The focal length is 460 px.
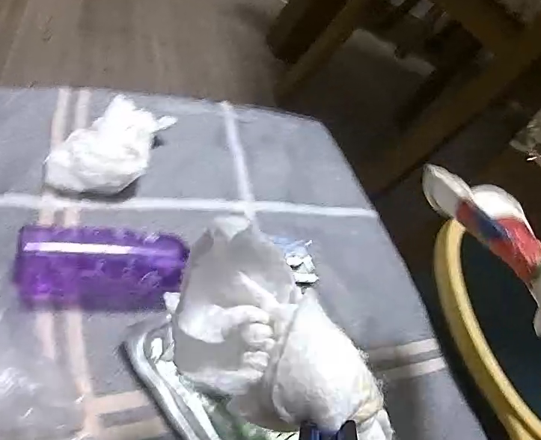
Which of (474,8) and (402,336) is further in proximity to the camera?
(474,8)

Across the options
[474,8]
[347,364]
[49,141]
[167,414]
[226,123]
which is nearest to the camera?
[347,364]

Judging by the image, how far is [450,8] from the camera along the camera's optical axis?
2.015 feet

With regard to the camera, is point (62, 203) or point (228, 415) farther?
point (62, 203)

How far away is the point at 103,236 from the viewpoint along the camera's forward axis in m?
0.214

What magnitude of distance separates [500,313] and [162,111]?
1.067 ft

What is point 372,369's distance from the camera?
26.8cm

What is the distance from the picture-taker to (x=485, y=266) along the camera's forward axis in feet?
1.304

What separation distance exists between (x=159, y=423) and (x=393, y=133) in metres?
1.027

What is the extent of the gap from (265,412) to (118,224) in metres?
0.170

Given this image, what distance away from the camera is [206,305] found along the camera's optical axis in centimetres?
13.4

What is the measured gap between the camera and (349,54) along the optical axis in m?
1.333

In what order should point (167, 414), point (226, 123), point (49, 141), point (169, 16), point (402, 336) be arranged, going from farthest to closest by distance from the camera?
point (169, 16), point (226, 123), point (402, 336), point (49, 141), point (167, 414)

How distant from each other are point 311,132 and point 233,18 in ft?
2.783

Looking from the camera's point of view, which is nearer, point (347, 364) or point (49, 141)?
point (347, 364)

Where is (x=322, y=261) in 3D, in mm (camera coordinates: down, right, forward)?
(28, 36, 312)

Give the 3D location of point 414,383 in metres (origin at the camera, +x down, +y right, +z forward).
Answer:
(0.104, 0.094, 0.275)

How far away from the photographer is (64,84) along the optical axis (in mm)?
675

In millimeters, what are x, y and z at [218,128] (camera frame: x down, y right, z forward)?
(-72, -41, 355)

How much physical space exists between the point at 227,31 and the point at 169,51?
0.230 meters

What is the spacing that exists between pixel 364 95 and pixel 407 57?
1.980 feet

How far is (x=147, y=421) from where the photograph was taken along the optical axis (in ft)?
0.627

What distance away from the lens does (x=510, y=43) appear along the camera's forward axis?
0.532 meters
